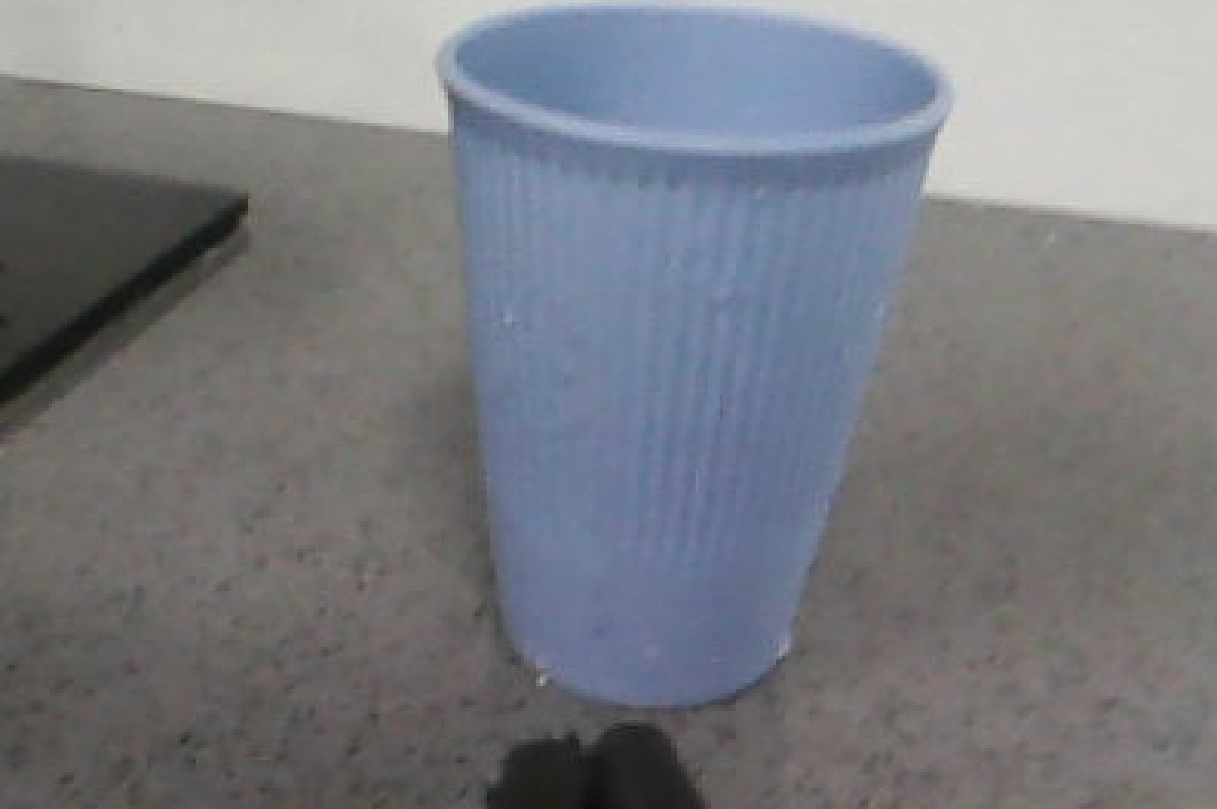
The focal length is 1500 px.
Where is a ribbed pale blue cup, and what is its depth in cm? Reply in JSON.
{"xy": [688, 179], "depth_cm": 20.6}
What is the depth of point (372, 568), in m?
0.30
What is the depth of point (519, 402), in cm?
23.9
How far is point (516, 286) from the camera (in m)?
0.23
